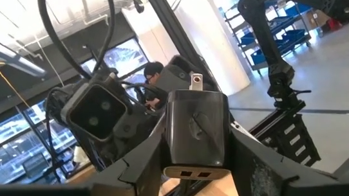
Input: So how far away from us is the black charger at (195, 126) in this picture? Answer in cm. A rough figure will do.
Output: ~9 centimeters
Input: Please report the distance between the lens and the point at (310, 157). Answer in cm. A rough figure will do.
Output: ~67 centimeters
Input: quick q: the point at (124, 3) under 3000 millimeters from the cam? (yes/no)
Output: no
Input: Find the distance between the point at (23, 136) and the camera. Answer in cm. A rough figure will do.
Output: ~395 centimeters
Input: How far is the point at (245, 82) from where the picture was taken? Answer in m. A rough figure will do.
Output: ~4.28 meters
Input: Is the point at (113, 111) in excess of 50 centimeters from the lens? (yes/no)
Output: no
